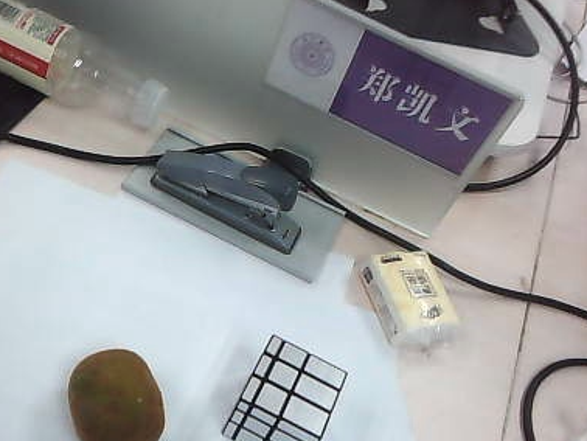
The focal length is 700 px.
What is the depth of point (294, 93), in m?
0.591
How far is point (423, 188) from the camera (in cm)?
60.7
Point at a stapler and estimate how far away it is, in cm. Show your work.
Pixel: (250, 197)
Opposite edges: (168, 150), (286, 211)
Size in the image = √((286 − 168)² + (211 − 150)²) = 133 px
True size ≈ 11.5 cm
Depth = focal length × true size ÷ size in the image = 700 × 11.5 ÷ 133 = 60.5 cm
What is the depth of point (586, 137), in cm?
80.0
